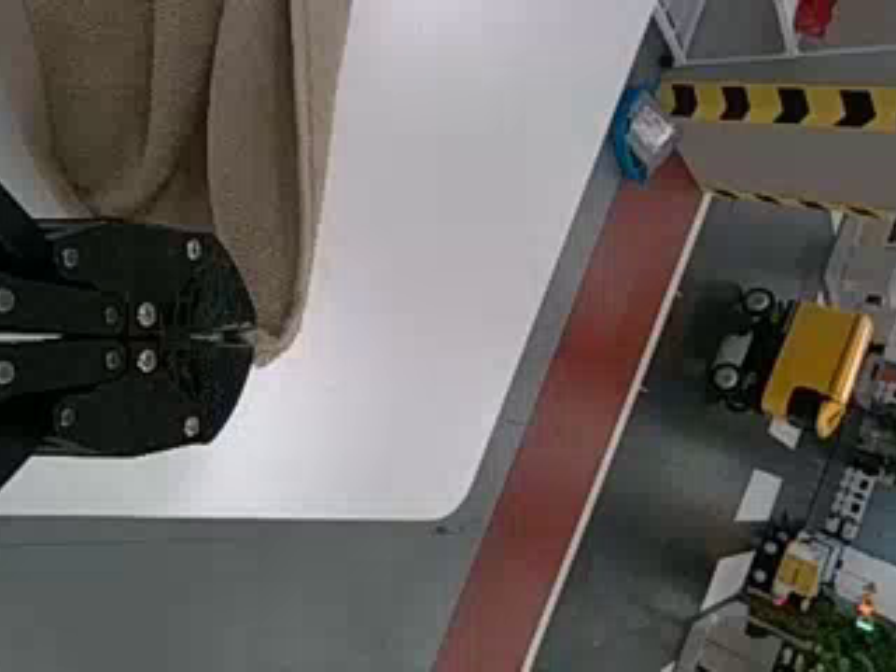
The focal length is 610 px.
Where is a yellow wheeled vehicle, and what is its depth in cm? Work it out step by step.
Location: (788, 362)
Edges: (771, 415), (807, 303)
Apparent size = sqrt((807 - 771)^2 + (415 - 303)^2) = 118 px
Physical size ≈ 72.3 cm
Depth = focal length * physical size / apparent size = 610 * 72.3 / 118 = 373.8 cm
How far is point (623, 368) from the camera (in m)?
2.84
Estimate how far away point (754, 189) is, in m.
2.67
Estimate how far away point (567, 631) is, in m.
3.29
